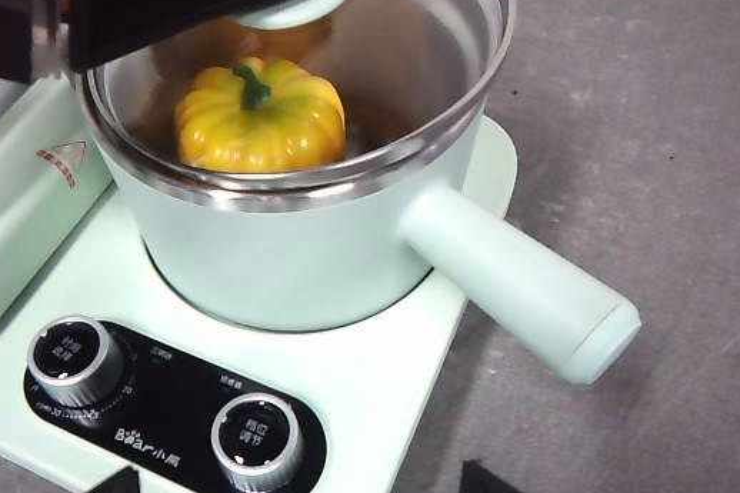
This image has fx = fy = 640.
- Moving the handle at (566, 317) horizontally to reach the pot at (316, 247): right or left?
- left
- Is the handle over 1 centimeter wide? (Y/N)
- Y
